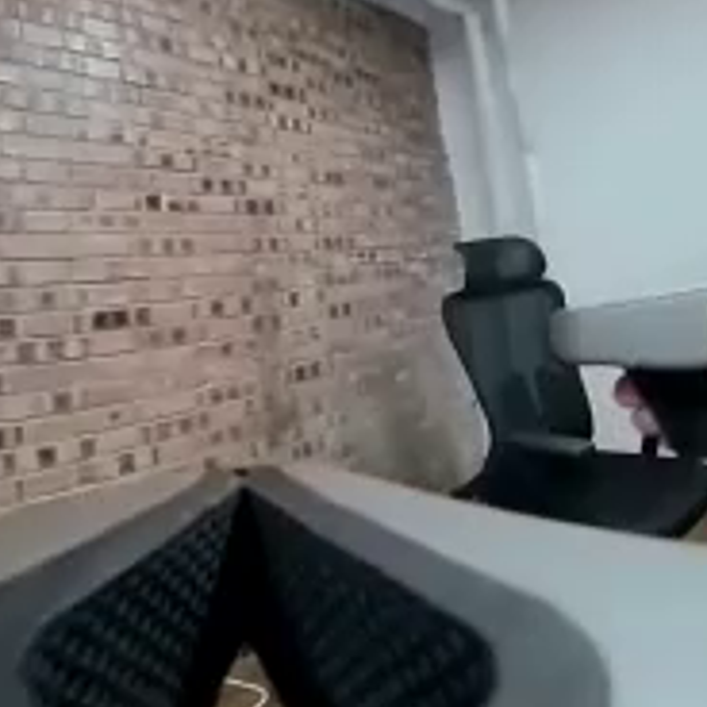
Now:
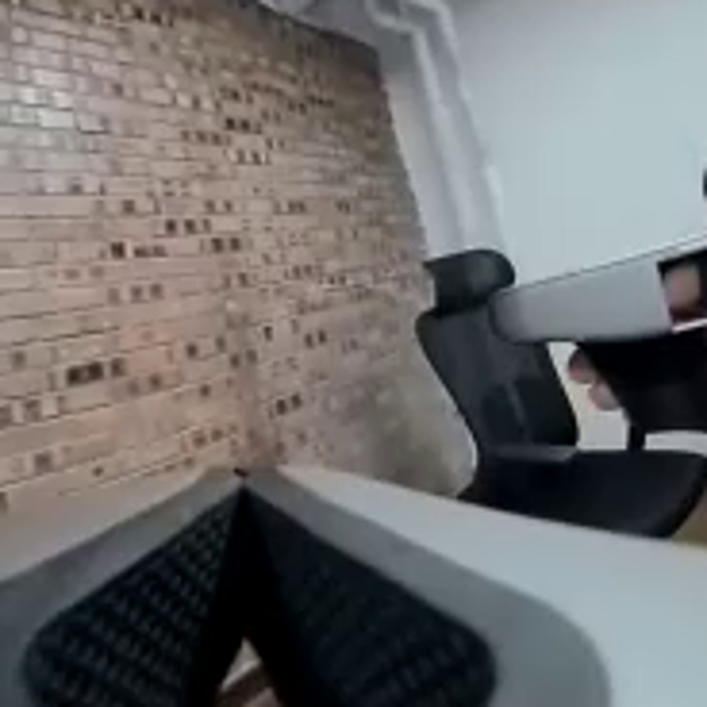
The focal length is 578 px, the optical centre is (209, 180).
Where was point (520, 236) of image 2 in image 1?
[552, 231]
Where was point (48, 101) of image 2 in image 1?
[96, 51]
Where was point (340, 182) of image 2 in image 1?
[379, 158]
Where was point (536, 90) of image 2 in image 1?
[585, 83]
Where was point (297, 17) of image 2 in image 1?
out of view
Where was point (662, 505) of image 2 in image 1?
[672, 508]
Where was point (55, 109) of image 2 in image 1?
[103, 59]
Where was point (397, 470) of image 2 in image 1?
[408, 451]
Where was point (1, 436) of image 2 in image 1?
[24, 371]
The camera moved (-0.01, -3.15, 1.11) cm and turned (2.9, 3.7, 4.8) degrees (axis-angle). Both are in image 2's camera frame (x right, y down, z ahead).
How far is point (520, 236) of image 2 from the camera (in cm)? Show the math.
Same point in image 1: (552, 231)
Lens distortion: too large to triangulate
Depth: about 228.3 cm
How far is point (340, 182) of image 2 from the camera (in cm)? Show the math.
Same point in image 1: (379, 158)
Lens distortion: small
Corrected for the turn = (379, 158) rotated by (-2.9, -3.7, -4.8) degrees = (338, 175)
Parallax in y = 175 - 182 = -7 px, too small to triangulate
Depth: about 232.0 cm
